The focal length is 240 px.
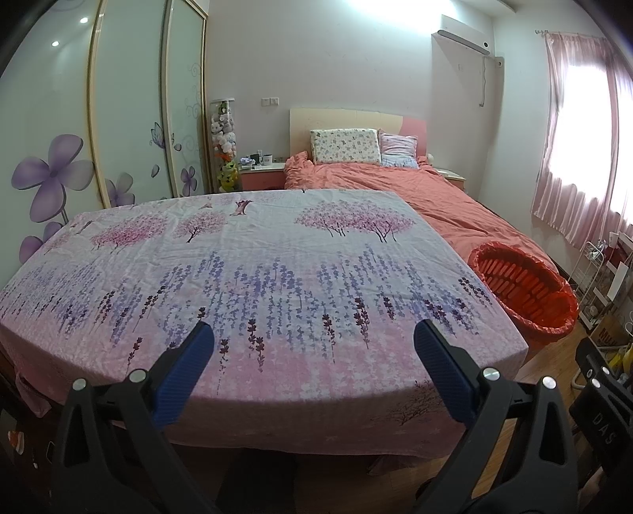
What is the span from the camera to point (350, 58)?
180.0 centimetres

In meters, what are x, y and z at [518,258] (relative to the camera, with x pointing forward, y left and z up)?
(0.426, -0.481, -0.001)

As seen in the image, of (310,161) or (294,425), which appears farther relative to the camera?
(310,161)

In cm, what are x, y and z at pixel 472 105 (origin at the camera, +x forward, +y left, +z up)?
(207.0, -193.3, 187.4)

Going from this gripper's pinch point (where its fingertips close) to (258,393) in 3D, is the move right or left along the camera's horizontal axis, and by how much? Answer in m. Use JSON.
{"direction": "left", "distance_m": 0.051}

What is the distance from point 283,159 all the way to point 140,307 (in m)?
2.325

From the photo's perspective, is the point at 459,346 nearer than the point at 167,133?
Yes

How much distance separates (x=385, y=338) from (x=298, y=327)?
0.319 feet

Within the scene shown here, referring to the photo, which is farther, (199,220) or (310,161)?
(310,161)

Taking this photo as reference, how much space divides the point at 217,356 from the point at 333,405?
124mm

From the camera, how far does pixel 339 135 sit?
2066mm

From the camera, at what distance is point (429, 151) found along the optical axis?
94.38 inches

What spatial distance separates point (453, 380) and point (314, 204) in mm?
534

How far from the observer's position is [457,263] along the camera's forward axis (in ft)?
1.203

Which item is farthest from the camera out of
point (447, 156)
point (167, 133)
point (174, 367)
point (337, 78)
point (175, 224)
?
point (447, 156)

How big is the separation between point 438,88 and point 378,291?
2.884 metres

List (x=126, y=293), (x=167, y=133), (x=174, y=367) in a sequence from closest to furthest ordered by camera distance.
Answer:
1. (x=174, y=367)
2. (x=126, y=293)
3. (x=167, y=133)

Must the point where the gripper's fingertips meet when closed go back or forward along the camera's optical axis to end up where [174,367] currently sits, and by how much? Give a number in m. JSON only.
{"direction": "back", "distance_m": 0.059}

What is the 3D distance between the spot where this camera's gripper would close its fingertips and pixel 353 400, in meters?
0.116

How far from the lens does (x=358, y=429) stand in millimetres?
200

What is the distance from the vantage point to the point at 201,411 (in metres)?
0.179

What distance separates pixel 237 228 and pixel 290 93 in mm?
2166

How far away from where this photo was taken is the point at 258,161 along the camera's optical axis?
7.146 ft

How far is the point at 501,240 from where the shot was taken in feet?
3.272

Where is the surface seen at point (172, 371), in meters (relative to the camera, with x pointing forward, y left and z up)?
(0.069, 0.051, -0.040)

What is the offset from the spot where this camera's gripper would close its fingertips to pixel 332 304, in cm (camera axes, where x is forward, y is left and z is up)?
(16.1, -2.2, -2.1)

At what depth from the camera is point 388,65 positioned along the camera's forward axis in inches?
72.70
